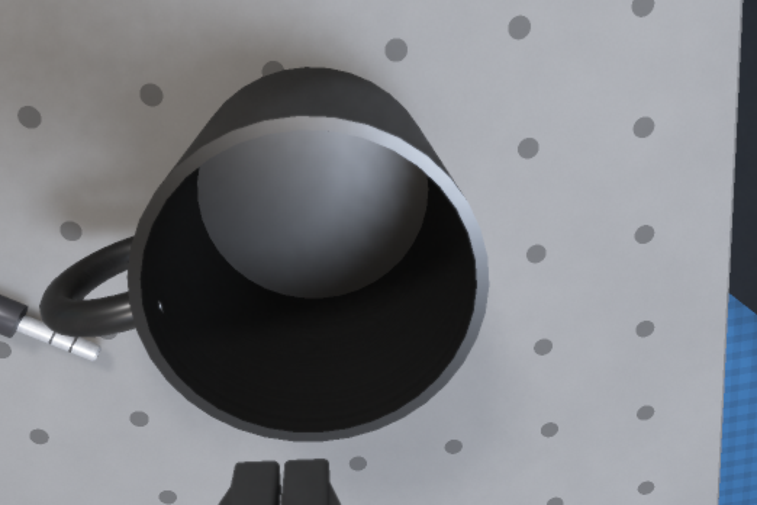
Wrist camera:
### How far do I need to slide sideways to line up with the plug seen at (6, 317)?
A) right by 10.6 cm
B) left by 10.6 cm
B) left by 10.6 cm

### distance from fingertips to the mug seen at (296, 264)?
A) 27.0 cm
B) 13.2 cm
B) 13.2 cm

### How much must you move, and which ways, to put your fingers on the point at (50, 79)?
A) left by 8.2 cm / down by 5.4 cm / forward by 13.2 cm
B) left by 8.2 cm / up by 5.4 cm / forward by 13.2 cm
C) right by 8.2 cm / up by 5.4 cm / forward by 13.2 cm
D) right by 8.2 cm / down by 5.4 cm / forward by 13.2 cm
B) left by 8.2 cm / up by 5.4 cm / forward by 13.2 cm

